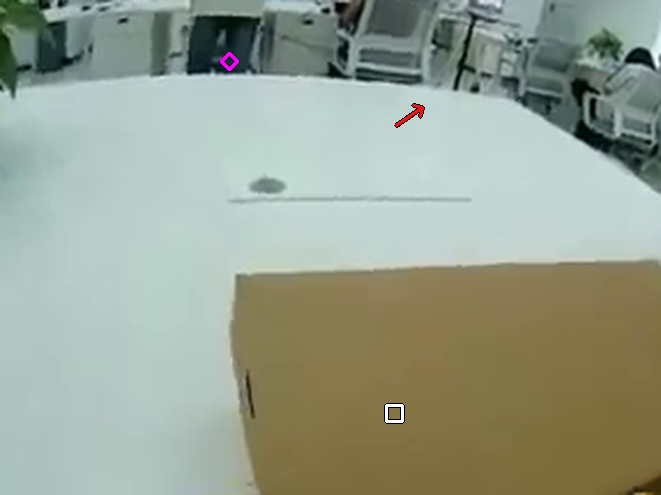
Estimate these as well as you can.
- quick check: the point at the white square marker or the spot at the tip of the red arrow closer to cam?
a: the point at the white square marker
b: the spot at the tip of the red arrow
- a
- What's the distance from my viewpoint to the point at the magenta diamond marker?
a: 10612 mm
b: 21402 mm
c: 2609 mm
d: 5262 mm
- c
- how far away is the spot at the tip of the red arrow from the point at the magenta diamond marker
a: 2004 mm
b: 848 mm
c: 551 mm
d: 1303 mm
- a
